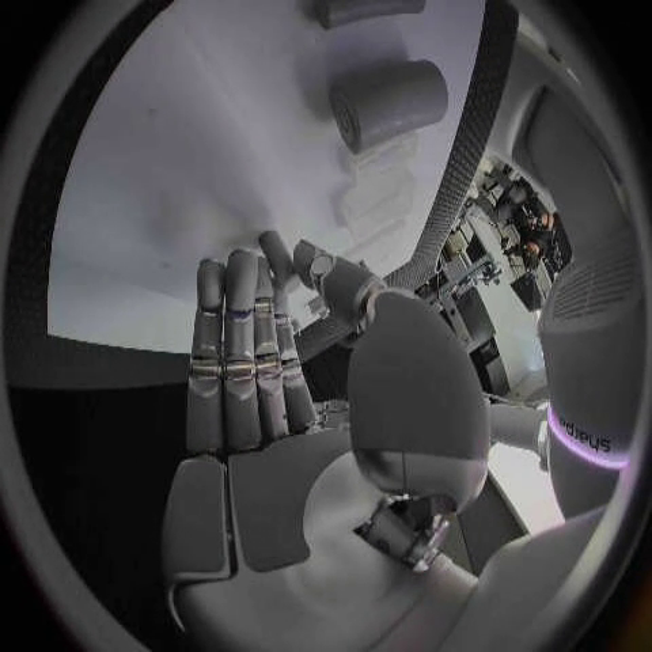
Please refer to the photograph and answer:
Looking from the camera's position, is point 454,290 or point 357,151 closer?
point 357,151

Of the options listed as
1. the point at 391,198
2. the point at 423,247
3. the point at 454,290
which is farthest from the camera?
the point at 454,290

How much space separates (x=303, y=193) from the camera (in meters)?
0.121

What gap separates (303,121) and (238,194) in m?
0.053

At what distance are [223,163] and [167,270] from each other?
81 millimetres

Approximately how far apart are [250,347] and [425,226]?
0.302 meters

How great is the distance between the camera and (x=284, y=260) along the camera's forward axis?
119mm

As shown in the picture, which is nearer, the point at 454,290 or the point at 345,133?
the point at 345,133

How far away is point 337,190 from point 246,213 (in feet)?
0.236

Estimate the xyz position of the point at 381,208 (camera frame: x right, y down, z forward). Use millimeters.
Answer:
(62, -98, 170)

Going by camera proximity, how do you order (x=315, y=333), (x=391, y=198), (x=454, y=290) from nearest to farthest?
(x=391, y=198)
(x=315, y=333)
(x=454, y=290)

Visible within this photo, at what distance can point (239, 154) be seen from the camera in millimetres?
77

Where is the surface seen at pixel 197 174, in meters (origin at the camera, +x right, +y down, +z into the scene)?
(-0.067, -0.066, 0.073)

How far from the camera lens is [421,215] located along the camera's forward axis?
214 millimetres

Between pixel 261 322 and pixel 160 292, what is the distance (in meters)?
0.107

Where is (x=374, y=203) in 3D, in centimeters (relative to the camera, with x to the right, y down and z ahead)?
(5.1, -9.5, 15.9)

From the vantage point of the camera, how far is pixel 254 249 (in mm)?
144

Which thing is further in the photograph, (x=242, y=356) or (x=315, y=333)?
(x=315, y=333)

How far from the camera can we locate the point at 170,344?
7.19 inches

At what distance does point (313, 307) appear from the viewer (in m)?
0.282

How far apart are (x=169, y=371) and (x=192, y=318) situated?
5.32 inches

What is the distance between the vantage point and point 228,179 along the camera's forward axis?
8.6 centimetres

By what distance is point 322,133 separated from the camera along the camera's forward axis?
0.088 m
